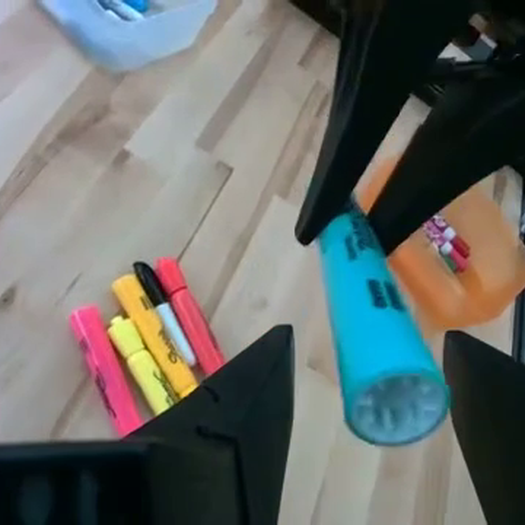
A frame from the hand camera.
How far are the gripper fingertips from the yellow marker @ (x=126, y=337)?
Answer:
26.4cm
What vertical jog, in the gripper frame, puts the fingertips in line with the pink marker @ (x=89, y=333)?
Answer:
down 9.3cm
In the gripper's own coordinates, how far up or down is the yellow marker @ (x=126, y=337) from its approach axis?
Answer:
down 10.1cm
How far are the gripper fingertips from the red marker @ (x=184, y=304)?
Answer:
27.4cm
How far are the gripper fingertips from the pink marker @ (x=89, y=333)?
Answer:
26.6cm
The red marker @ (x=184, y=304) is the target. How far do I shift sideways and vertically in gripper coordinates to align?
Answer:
left 12.2cm, down 9.2cm
